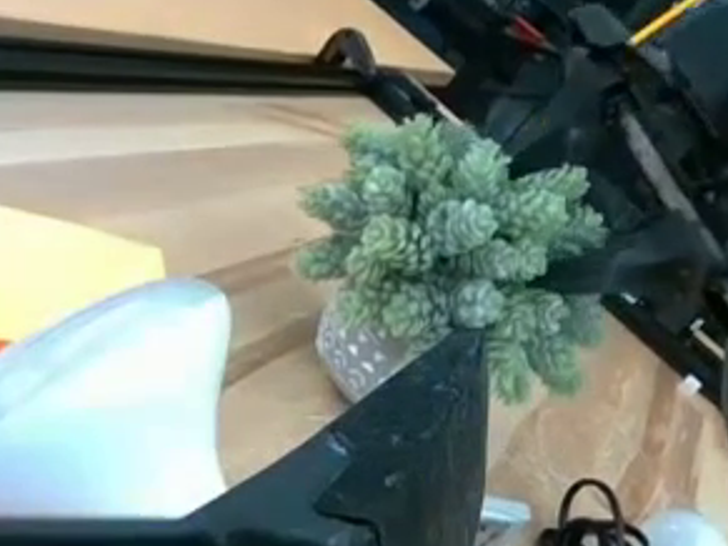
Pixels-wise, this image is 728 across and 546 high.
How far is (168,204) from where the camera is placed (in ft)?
1.497

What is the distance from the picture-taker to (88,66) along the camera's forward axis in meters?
0.508

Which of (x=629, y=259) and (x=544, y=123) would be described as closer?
(x=629, y=259)

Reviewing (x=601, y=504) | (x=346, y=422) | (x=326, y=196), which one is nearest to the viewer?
(x=346, y=422)

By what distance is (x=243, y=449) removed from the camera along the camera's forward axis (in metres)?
0.346

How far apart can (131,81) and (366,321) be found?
0.274 m

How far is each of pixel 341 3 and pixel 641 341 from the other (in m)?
0.627

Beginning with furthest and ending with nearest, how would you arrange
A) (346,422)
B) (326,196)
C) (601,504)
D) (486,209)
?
(601,504) → (326,196) → (486,209) → (346,422)

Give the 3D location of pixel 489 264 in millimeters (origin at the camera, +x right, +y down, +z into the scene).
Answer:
(53, -4, 336)

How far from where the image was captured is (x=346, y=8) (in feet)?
3.512

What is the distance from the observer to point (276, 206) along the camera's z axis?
522 millimetres

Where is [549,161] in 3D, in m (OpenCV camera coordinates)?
(0.090, -0.054, 0.386)

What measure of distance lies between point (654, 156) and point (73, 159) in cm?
29.1

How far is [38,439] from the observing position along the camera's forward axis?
218 mm

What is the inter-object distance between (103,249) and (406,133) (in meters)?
0.144

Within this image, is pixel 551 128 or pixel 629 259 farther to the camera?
pixel 551 128

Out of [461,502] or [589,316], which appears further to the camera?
[589,316]

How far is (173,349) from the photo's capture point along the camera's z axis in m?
0.237

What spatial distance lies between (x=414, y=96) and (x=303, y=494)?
31.45 inches

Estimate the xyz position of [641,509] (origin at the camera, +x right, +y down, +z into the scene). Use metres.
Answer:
(0.170, 0.146, 0.483)

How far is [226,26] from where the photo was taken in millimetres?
736

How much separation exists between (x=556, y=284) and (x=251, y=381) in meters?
0.143

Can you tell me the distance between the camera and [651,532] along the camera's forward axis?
1.376 feet
